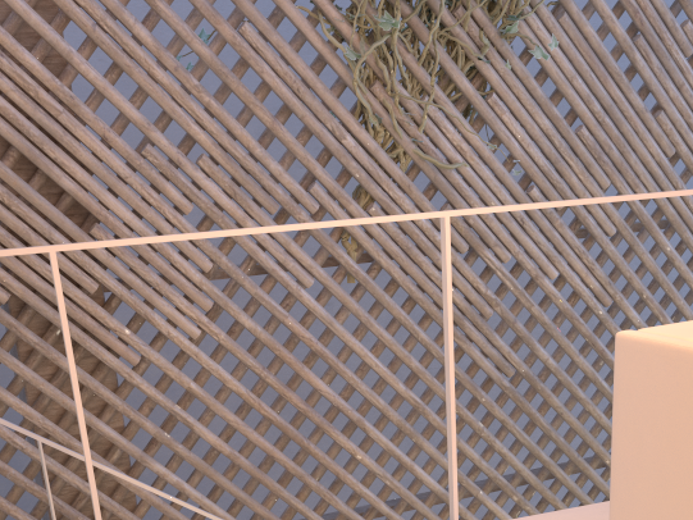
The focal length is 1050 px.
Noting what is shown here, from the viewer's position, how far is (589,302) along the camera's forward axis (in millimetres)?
3548

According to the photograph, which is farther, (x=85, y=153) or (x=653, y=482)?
(x=85, y=153)

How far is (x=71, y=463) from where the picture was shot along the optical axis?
287cm

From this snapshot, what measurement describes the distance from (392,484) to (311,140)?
5.84ft

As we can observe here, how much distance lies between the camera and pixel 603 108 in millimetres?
3537

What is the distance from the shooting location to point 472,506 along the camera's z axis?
347 centimetres

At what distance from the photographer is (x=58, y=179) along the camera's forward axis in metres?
2.80

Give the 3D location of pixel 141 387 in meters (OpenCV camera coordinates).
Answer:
(-0.55, 0.33, 2.90)

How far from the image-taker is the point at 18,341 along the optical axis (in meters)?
2.84

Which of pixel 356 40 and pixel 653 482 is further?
pixel 356 40

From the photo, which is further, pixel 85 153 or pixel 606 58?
pixel 606 58

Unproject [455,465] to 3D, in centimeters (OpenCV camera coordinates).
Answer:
(17, 32, 168)

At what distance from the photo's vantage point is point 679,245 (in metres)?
3.79

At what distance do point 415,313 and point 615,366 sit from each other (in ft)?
11.4

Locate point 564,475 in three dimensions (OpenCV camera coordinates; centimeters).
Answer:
(74, 70, 355)

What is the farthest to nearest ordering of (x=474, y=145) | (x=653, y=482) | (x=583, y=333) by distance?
1. (x=583, y=333)
2. (x=474, y=145)
3. (x=653, y=482)

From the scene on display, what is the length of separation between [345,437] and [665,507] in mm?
1977

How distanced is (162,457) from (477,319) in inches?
67.9

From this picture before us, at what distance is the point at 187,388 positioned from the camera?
116 inches

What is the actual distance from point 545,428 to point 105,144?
1607 millimetres

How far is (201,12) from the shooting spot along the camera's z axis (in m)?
2.96

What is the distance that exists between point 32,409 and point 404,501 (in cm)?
121

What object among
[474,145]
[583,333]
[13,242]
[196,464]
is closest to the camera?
[13,242]
